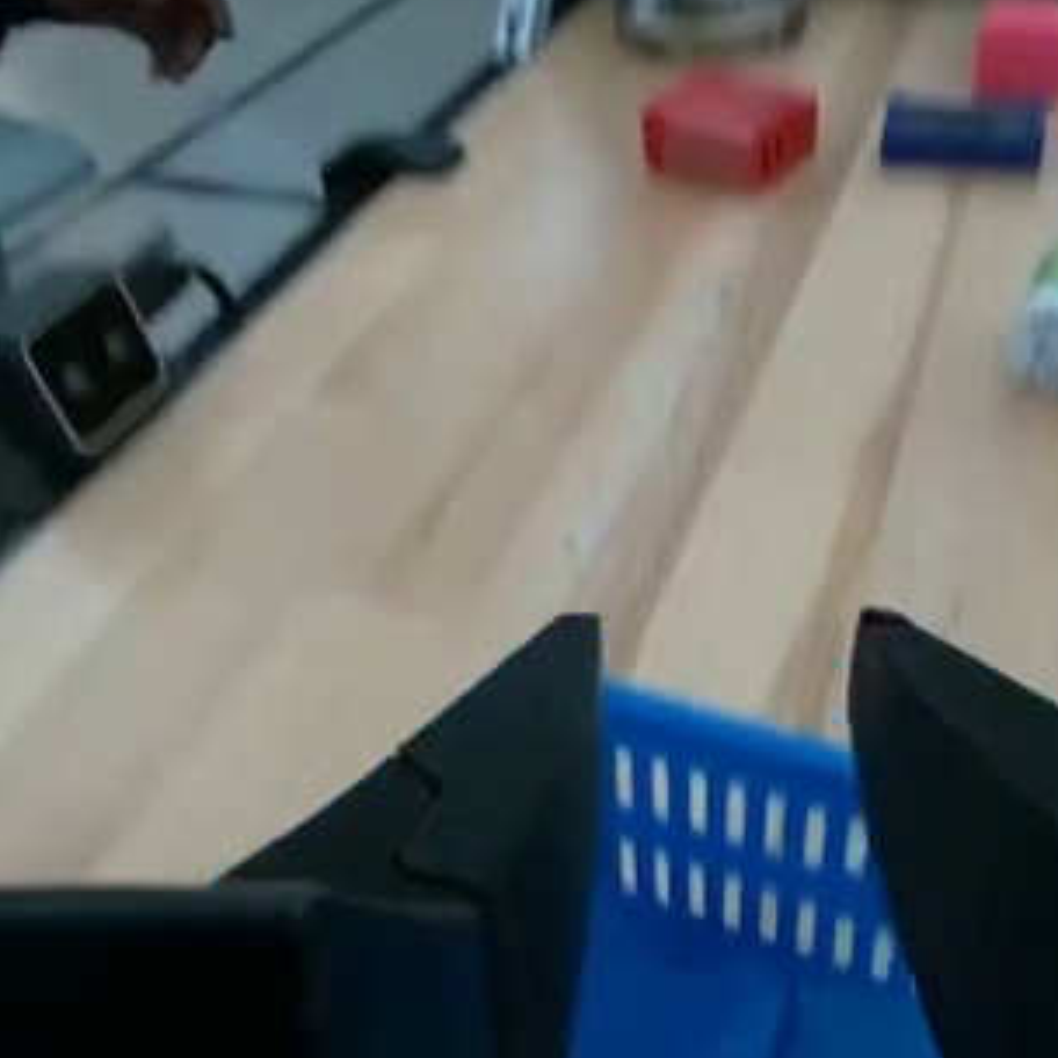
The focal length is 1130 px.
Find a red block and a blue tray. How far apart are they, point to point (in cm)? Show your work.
Red block: pixel (729, 127), depth ~ 42.9 cm
Blue tray: pixel (743, 986), depth ~ 20.6 cm
Offset across the image ~ 22.6 cm
Depth offset = 42.9 - 20.6 = 22.3 cm
Distance = sqrt(offset across the image**2 + depth offset**2) = sqrt(22.6**2 + 22.3**2) = 31.7 cm
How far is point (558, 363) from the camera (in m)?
0.366
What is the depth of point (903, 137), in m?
0.437
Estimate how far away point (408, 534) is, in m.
0.312
